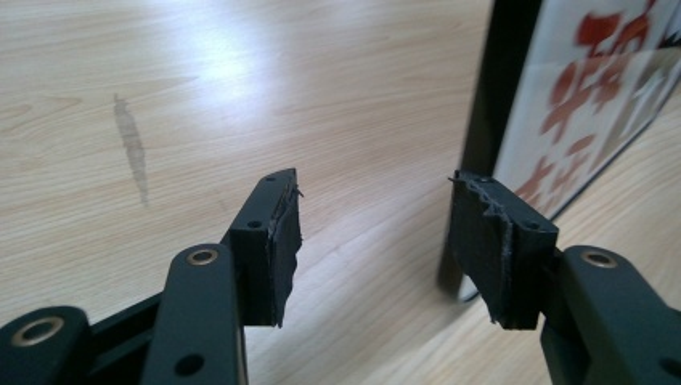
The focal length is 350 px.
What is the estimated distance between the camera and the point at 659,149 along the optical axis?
0.28 m

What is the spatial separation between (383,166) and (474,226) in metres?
0.14

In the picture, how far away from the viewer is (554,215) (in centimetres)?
21.4

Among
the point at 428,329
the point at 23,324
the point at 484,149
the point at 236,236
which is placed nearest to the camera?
the point at 23,324

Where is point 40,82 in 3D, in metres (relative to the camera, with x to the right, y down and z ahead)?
(-0.187, -0.069, 0.217)

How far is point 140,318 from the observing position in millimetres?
67

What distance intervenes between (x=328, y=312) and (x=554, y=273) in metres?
0.11

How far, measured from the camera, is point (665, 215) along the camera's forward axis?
0.780ft

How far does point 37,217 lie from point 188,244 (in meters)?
0.07

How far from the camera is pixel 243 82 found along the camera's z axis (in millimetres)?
249

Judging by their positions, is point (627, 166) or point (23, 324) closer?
point (23, 324)

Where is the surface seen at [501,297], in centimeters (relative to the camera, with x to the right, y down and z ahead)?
(3.6, 2.4, 7.7)

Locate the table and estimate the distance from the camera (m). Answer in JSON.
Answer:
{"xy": [201, 48], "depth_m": 0.264}

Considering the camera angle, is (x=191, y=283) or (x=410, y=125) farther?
(x=410, y=125)

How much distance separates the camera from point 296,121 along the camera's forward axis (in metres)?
0.23

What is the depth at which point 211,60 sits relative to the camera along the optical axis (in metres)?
0.26

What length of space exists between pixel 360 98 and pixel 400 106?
31 mm

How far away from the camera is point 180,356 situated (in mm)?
49
